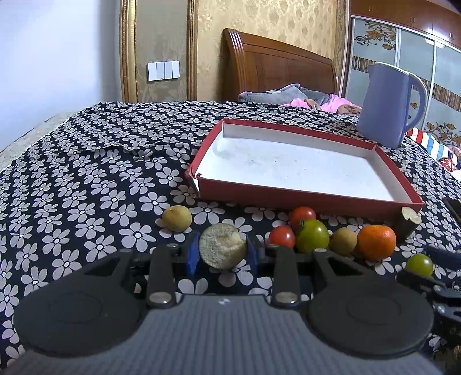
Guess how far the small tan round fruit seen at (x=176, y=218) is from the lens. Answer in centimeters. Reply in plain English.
Seen from the camera, the small tan round fruit seen at (x=176, y=218) lies at a depth of 19.9 cm.

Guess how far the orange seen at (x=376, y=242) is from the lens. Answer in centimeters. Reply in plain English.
Seen from the camera, the orange seen at (x=376, y=242) lies at a depth of 15.8 cm.

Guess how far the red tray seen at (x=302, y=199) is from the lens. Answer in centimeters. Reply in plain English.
Seen from the camera, the red tray seen at (x=302, y=199) lies at a depth of 21.7 cm.

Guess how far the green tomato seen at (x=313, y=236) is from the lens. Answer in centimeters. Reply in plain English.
Seen from the camera, the green tomato seen at (x=313, y=236) lies at a depth of 17.4 cm.

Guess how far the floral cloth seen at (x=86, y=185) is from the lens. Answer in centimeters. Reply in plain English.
Seen from the camera, the floral cloth seen at (x=86, y=185) lies at a depth of 25.6 cm.

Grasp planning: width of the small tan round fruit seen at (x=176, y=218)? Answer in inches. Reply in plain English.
The small tan round fruit seen at (x=176, y=218) is roughly 1.1 in across.

